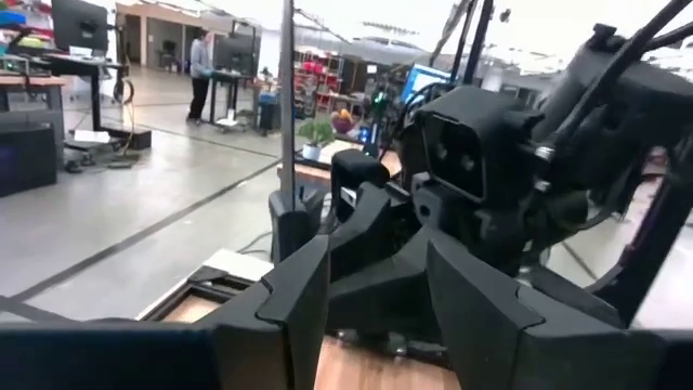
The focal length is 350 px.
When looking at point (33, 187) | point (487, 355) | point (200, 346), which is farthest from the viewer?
point (33, 187)

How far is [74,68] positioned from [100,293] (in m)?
2.692

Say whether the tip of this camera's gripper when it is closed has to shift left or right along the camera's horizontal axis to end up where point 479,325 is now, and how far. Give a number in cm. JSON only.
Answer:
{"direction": "right", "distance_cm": 1.7}

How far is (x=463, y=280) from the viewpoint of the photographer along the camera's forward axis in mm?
79

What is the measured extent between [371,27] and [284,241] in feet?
16.421

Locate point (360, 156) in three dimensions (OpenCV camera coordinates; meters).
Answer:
(0.008, -0.029, 0.249)

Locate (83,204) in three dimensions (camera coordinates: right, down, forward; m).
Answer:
(-2.074, 0.049, 2.717)

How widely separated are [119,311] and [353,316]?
2.046 meters

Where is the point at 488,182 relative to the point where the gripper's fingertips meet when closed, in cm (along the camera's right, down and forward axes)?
(5.5, -2.6, 5.3)

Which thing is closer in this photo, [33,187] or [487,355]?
[487,355]

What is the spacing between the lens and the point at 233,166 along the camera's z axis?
4.321m

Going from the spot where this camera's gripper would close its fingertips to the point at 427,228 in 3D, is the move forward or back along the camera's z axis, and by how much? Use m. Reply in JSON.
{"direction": "forward", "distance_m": 0.065}

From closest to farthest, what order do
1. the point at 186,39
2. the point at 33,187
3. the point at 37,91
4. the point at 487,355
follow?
the point at 487,355 < the point at 33,187 < the point at 37,91 < the point at 186,39

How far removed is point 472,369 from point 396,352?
23.68 inches

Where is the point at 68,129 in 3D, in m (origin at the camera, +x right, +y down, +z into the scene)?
(-2.904, -0.710, 3.597)

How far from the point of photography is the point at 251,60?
199.59 inches

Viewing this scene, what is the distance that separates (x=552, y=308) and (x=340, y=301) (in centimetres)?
10.4

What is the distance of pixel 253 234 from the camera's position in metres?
2.758

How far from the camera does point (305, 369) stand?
0.236 feet

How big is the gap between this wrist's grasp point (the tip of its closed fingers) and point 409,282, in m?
0.058

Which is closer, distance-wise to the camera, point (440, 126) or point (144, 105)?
point (440, 126)

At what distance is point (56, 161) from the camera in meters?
2.936

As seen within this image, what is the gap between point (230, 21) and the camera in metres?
5.038

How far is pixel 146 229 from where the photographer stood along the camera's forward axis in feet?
8.406

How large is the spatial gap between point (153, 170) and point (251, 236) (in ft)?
5.588

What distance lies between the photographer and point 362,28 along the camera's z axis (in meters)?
4.610
